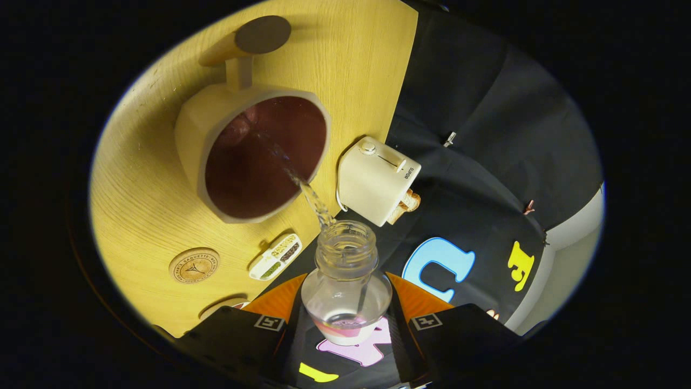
less depth (the point at (262,246) vs the tilted bottle at (345,281)): tilted bottle at (345,281)
dist the tilted bottle at (345,281) to the point at (451,99) (cm): 98.7
point-to-point distance the point at (258,264)–the point at (228,234) (cm): 13.0
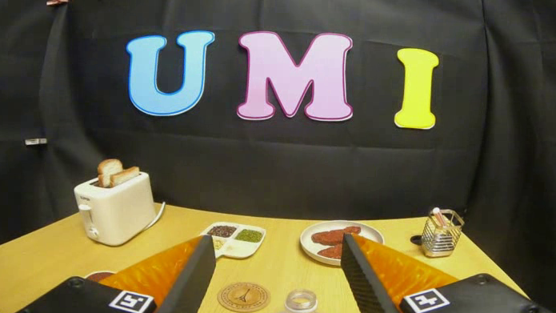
less depth (the point at (211,76) vs the toaster at (114,206)): toaster at (114,206)
dist the point at (301,30) to the round coaster at (243,296) (cm): 74.9
point-to-point distance the point at (211,76)–the toaster at (114,206) (cm): 48.4
